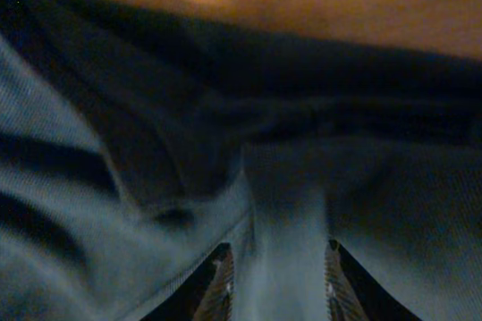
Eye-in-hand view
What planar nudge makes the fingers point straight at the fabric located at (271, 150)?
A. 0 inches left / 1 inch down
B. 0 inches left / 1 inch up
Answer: B.
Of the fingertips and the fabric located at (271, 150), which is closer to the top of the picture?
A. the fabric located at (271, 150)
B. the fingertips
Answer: A.
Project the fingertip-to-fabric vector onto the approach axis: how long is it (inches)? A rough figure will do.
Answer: 1 inch
